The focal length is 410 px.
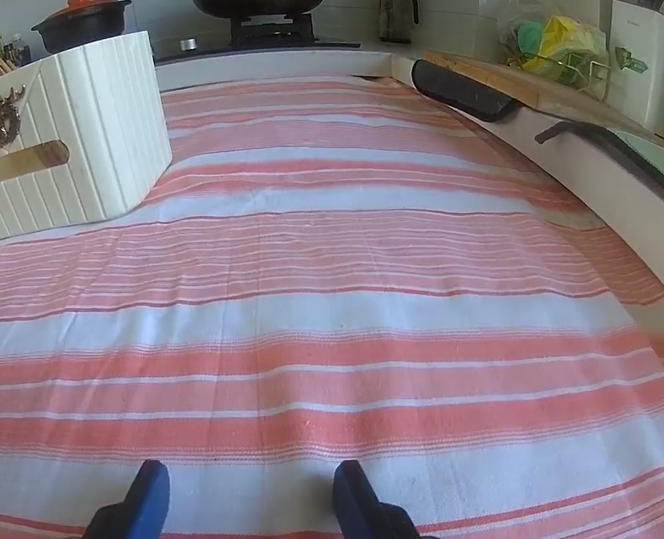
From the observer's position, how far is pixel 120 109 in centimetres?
23.0

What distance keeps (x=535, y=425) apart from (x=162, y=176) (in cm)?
30.0

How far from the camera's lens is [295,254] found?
0.214 metres

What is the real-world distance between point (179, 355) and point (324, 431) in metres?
0.069

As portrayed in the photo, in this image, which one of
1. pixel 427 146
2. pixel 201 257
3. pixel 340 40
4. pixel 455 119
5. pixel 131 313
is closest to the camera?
pixel 131 313

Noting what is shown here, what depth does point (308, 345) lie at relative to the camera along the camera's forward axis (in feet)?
0.529

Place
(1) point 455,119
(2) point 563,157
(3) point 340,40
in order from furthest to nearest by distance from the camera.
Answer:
1. (3) point 340,40
2. (1) point 455,119
3. (2) point 563,157

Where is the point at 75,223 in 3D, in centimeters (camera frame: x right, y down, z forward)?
(-17.6, -4.1, 24.7)

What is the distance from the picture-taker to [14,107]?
18.8cm

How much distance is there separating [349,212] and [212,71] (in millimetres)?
532

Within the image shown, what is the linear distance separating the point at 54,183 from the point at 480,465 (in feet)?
0.949

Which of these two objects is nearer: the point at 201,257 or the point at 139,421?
the point at 139,421

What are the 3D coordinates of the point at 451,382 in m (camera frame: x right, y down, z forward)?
(0.048, 0.041, 0.150)

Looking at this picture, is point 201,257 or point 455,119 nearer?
point 201,257

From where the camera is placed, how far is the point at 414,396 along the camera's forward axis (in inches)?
5.65

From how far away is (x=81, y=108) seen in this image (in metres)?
0.203

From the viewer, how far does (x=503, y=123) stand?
1.265 ft

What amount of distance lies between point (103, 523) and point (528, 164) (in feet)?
1.419

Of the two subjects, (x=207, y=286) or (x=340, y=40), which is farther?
(x=340, y=40)

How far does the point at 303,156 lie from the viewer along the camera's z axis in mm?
324

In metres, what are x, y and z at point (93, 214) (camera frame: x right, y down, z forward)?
(-0.159, -0.045, 0.245)

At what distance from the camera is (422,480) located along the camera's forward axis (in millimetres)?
116

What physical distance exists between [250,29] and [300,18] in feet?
0.380
